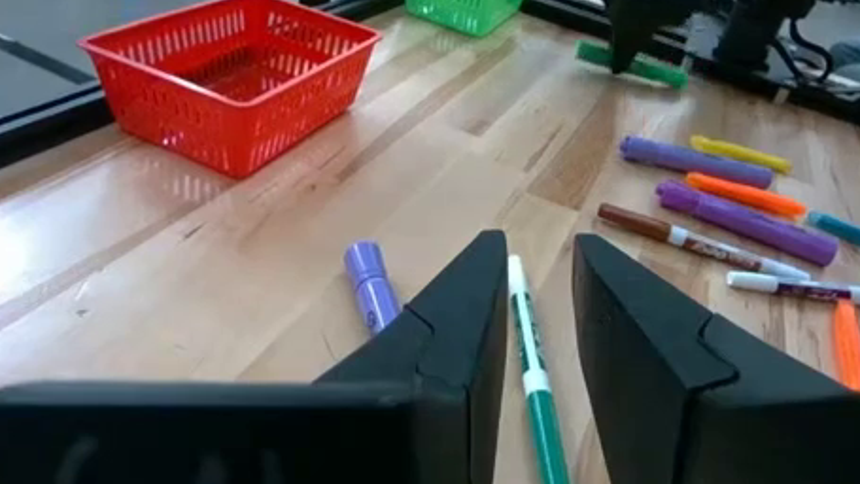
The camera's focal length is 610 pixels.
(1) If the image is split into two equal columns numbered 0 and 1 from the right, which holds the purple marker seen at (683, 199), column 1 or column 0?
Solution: Column 0.
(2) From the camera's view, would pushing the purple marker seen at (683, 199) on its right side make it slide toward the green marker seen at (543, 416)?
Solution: Yes.
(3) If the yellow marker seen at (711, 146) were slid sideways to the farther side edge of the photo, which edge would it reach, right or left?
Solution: Left.
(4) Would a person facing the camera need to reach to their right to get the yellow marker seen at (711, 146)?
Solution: No.
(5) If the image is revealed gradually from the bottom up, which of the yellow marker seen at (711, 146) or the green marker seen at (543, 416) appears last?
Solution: The yellow marker.
